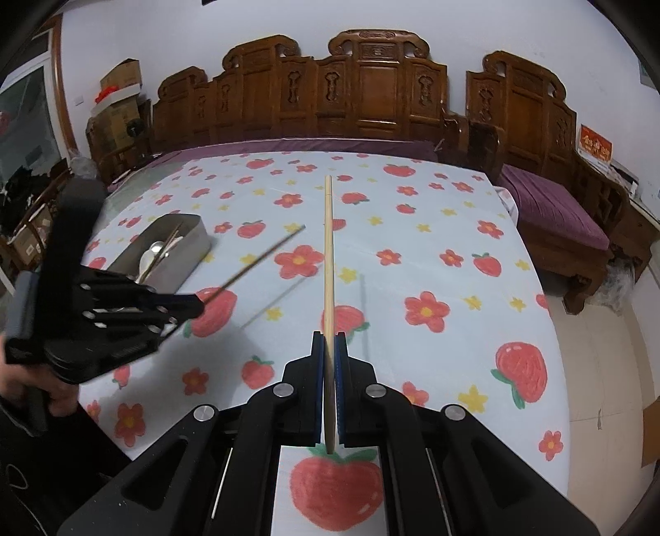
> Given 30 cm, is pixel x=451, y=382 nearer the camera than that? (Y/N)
Y
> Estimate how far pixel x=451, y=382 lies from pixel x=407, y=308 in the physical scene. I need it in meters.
0.101 m
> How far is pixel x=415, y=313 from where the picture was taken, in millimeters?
276 mm
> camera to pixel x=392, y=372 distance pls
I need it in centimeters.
22.9 cm
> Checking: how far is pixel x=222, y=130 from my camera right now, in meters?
1.339 m
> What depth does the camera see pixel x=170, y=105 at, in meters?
1.306 m
